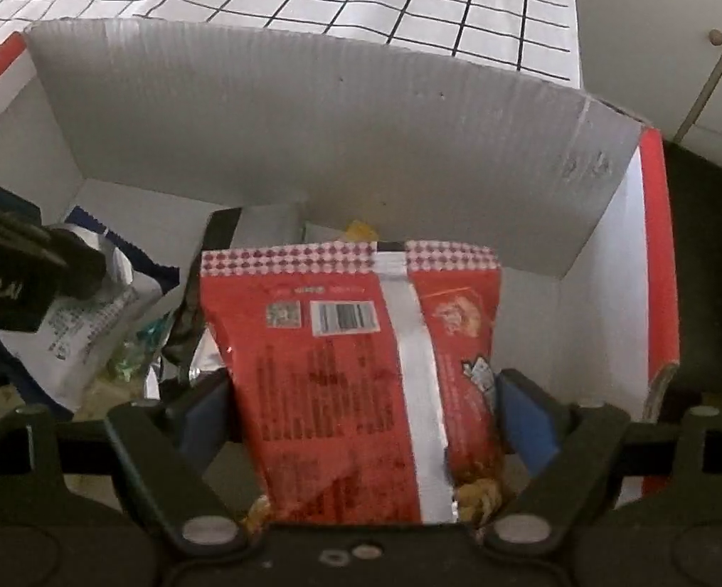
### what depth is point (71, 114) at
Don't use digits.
twenty-three centimetres

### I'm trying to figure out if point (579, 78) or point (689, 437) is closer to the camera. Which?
point (689, 437)

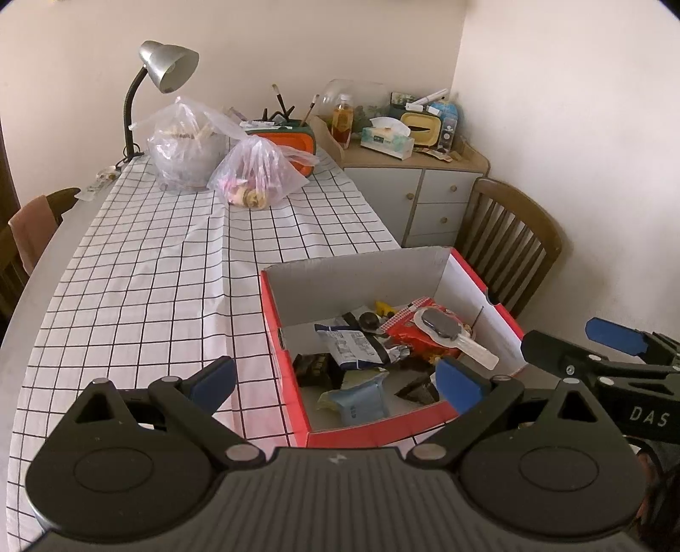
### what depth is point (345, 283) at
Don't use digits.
forty-two centimetres

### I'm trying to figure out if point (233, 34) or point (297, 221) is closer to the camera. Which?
point (297, 221)

